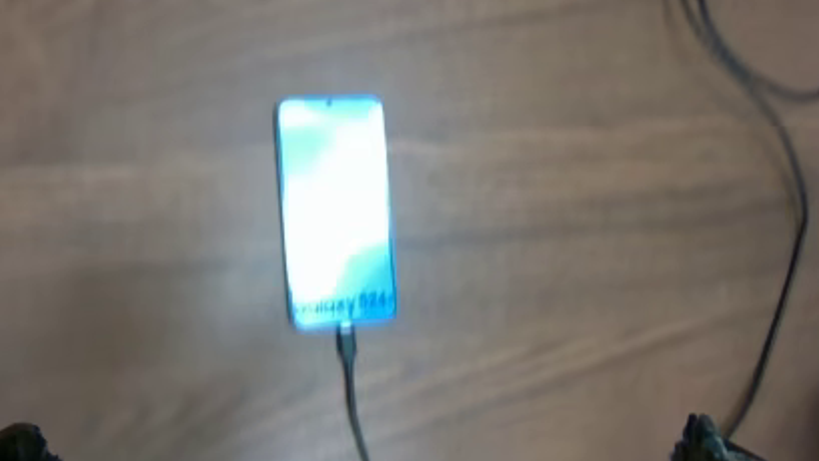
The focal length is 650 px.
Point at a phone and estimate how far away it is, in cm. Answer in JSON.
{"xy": [333, 211], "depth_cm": 45.2}
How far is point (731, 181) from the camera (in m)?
0.537
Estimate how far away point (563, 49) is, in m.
0.509
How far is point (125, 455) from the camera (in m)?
0.419
